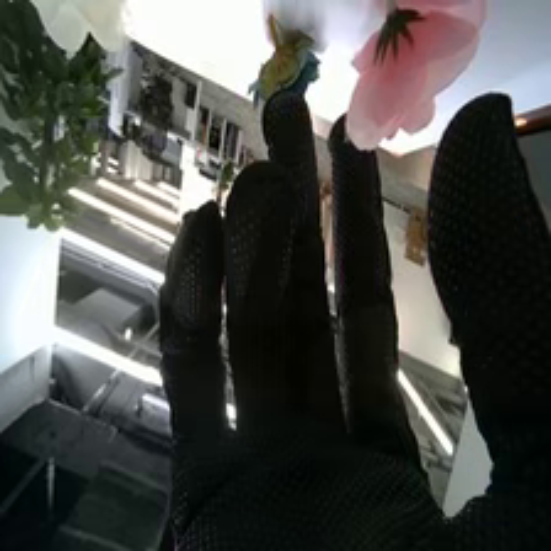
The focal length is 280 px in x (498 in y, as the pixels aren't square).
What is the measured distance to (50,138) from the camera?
2.412m

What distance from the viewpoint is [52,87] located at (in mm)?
2320

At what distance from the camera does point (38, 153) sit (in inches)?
95.05

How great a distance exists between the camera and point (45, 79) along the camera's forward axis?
229.8 centimetres
